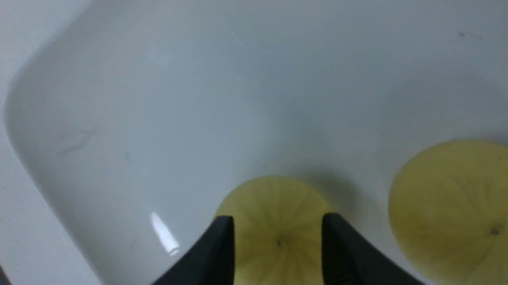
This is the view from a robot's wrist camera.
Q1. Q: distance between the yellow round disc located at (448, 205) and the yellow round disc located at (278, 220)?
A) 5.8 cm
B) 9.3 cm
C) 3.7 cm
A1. A

